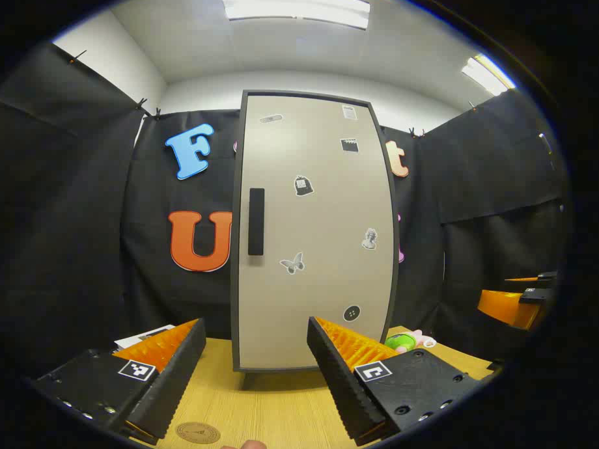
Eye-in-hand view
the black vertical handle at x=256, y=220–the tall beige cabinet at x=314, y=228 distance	12 centimetres
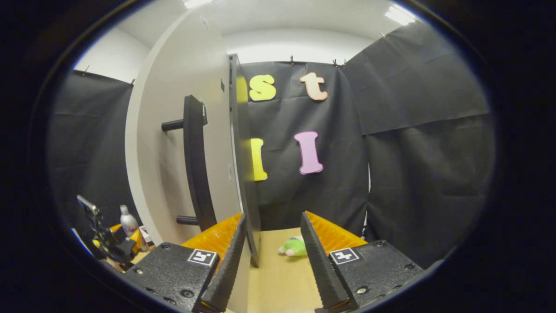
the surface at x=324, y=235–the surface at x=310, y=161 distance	83 centimetres
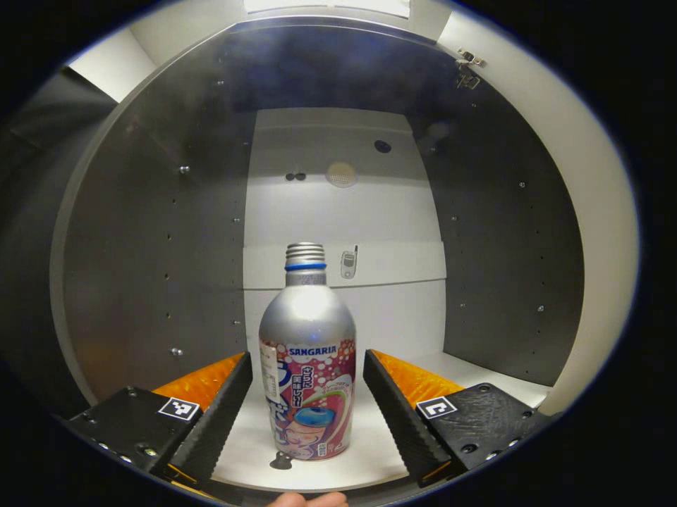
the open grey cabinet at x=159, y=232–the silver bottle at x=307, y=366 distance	13 centimetres
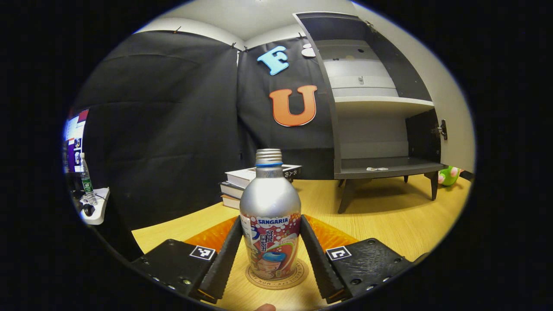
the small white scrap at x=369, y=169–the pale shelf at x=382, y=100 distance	20 centimetres
